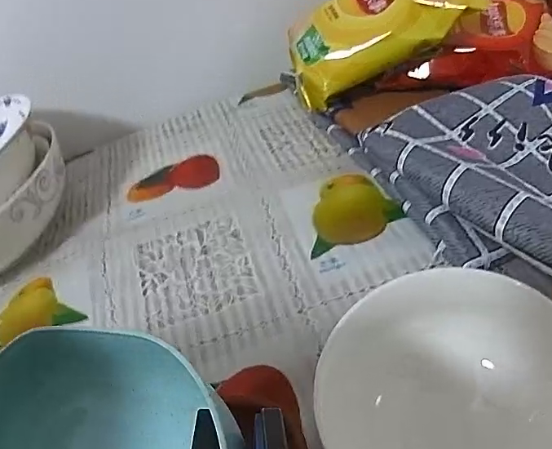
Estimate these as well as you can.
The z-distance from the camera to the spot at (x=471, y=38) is 0.410 m.
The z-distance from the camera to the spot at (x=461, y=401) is 0.234 m.
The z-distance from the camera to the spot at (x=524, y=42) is 0.386 m.
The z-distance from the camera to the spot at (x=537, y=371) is 0.201 m.
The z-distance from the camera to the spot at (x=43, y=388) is 0.154 m.
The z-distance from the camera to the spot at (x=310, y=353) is 0.273 m.
